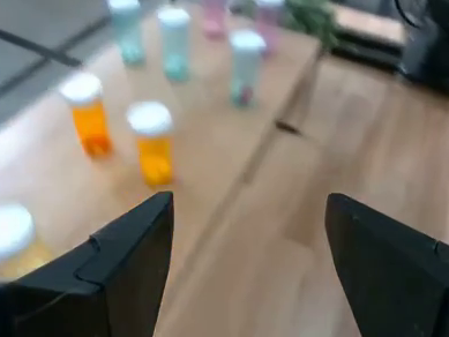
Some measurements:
(1) How far left/right, up/down and in/out from the fingertips is the white cap at (4, 234)?
Solution: left: 11.4 centimeters, then down: 4.4 centimeters, then forward: 5.4 centimeters
